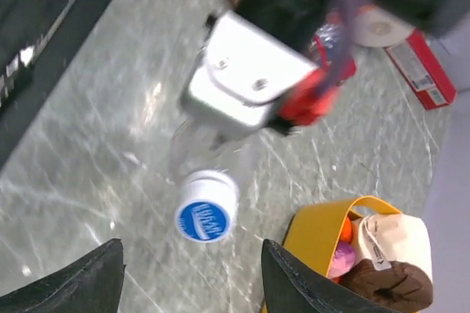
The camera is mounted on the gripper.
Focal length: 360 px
Input: Can I get the width of the bottle cap @ (208, 208)?
Output: ~2.7 cm
